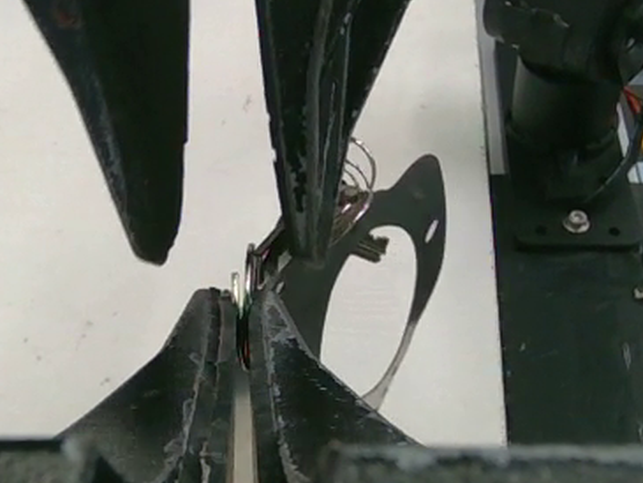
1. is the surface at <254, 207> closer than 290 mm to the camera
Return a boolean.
False
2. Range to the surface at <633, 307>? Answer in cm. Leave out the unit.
42.1
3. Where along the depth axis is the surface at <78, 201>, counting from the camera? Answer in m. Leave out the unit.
0.507
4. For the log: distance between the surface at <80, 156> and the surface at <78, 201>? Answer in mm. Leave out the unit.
46
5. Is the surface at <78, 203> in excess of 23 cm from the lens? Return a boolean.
True
